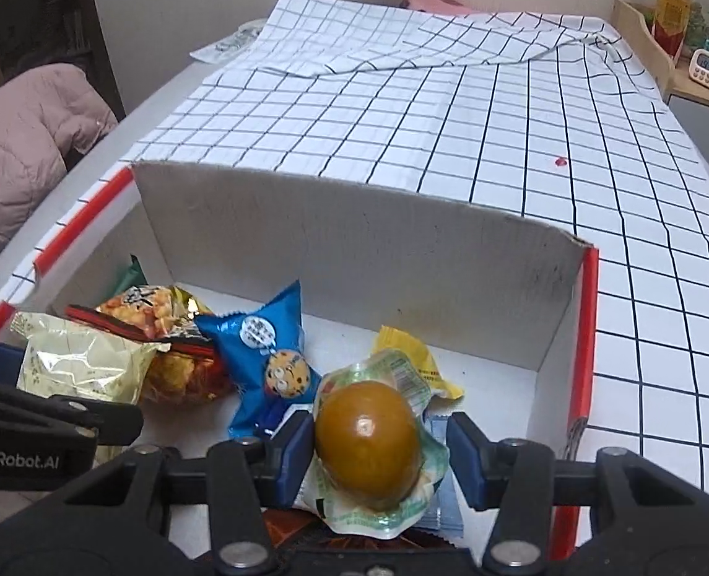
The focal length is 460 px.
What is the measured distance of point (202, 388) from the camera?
0.236 metres

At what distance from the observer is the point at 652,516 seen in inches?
2.15

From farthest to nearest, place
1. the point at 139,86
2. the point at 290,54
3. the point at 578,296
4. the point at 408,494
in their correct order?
the point at 139,86
the point at 290,54
the point at 578,296
the point at 408,494

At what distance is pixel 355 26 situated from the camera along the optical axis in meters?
0.721

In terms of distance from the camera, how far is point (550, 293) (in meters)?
0.225

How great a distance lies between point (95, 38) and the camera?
2.204 meters

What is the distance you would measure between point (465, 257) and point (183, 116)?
480 mm

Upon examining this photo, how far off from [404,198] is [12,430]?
191 millimetres

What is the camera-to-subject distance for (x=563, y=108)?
0.525m

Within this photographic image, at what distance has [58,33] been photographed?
2.442m

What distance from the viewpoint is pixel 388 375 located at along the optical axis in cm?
14.9

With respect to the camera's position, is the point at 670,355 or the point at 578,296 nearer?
the point at 578,296

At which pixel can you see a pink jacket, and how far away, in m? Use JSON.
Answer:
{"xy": [3, 157], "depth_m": 0.735}

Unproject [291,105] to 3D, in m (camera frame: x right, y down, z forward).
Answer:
(-0.080, -0.229, 0.545)

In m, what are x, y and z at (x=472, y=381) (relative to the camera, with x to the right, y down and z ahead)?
(0.072, 0.057, 0.272)

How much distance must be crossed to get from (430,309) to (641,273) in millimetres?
199

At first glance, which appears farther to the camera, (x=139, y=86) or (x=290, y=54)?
(x=139, y=86)

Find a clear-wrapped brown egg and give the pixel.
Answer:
(368, 438)
